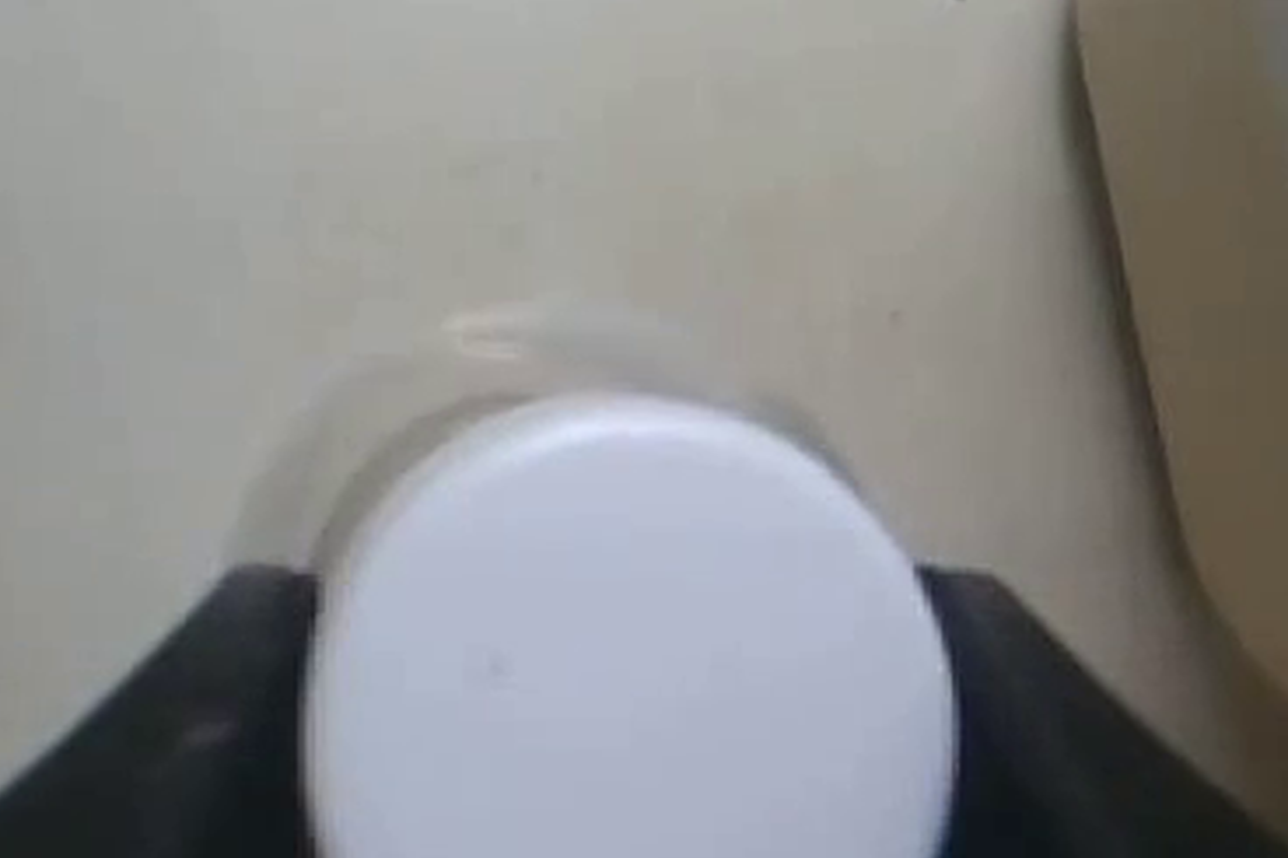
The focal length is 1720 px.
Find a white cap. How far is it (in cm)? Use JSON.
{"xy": [631, 779], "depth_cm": 9.0}
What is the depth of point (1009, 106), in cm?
26.2
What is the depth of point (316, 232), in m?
0.246
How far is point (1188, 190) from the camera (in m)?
0.225
